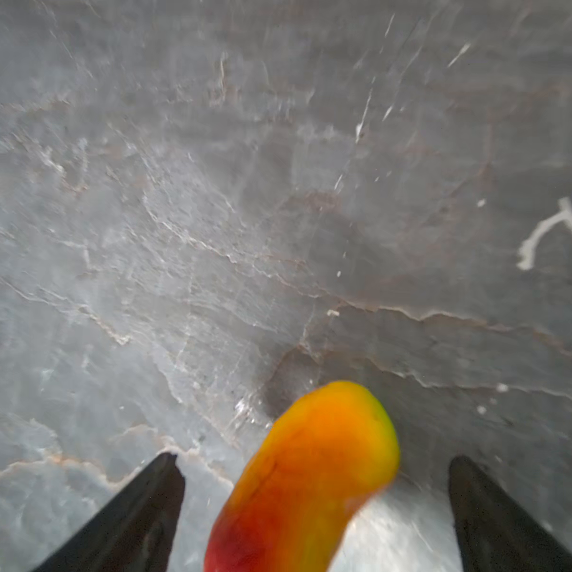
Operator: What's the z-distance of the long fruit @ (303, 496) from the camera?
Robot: 82 millimeters.
